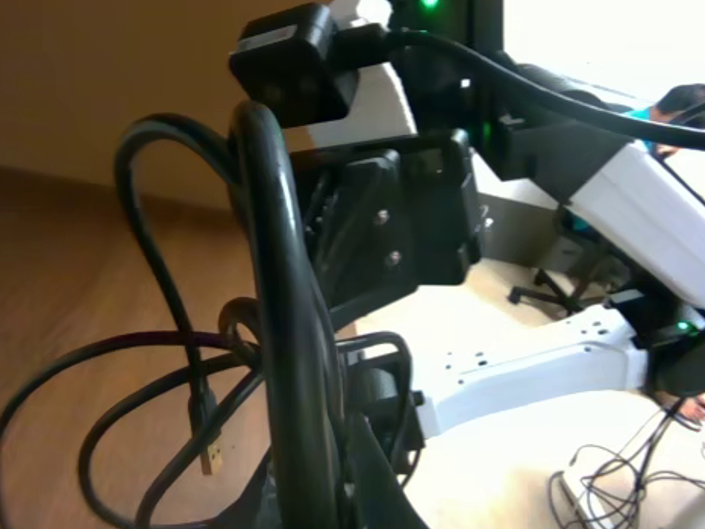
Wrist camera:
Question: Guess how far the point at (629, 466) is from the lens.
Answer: The camera depth at the point at (629, 466) is 149.2 centimetres.

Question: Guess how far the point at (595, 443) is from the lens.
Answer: The camera depth at the point at (595, 443) is 190.2 centimetres.

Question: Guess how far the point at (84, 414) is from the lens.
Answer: The camera depth at the point at (84, 414) is 51.1 centimetres.

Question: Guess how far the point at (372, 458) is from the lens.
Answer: The camera depth at the point at (372, 458) is 7.3 centimetres.

